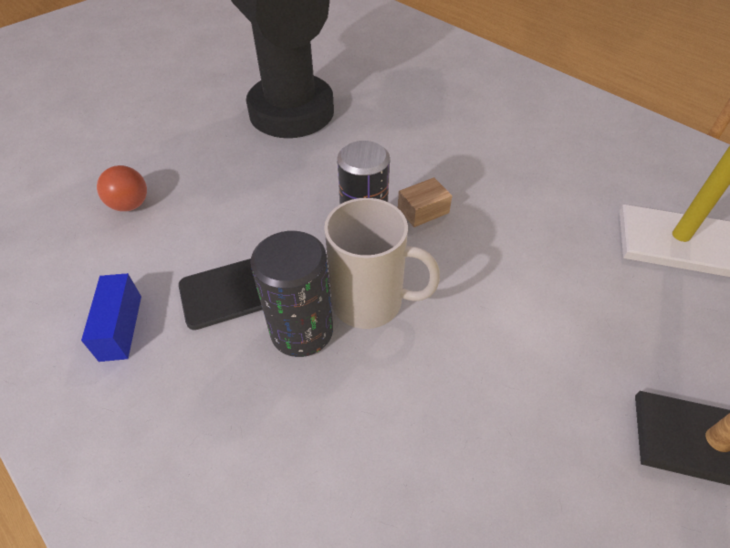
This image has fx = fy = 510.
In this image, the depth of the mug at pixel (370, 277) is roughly 18.6 inches.
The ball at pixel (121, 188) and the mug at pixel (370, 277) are 13.6 inches apart.
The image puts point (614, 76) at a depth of 80.0 inches.
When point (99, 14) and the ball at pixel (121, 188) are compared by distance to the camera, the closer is the ball at pixel (121, 188).
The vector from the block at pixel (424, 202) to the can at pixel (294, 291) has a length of 9.9 inches.
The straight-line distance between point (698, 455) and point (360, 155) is 15.9 inches.
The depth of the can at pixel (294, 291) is 16.9 inches.
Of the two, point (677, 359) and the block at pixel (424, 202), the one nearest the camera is point (677, 359).
